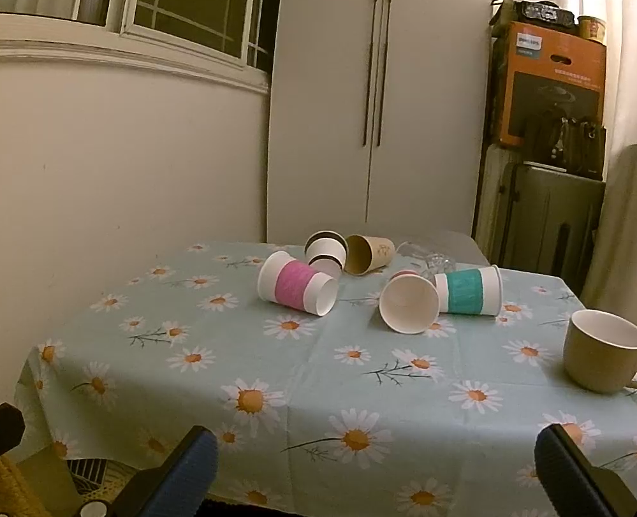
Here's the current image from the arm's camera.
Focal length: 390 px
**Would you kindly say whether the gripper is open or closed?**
Open

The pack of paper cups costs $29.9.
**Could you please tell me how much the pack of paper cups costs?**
$29.9

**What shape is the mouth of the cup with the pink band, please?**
Round

**Is it the spot at pixel (73, 163) or the tan mug at pixel (609, 349) that's closer to the camera? Answer in a sentence.**
The tan mug at pixel (609, 349) is closer.

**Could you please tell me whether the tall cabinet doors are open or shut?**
Shut

